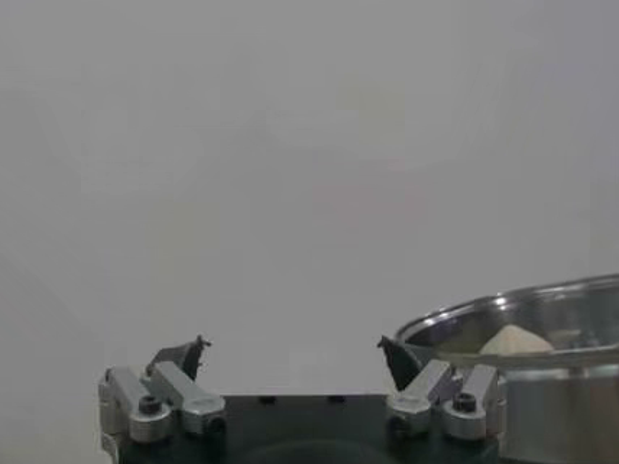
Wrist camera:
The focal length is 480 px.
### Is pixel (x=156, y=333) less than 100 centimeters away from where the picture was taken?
yep

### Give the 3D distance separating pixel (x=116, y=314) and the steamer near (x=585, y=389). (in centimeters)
about 57.0 centimeters

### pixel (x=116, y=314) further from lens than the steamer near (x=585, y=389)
yep

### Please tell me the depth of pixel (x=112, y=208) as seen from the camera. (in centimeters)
about 65.8 centimeters

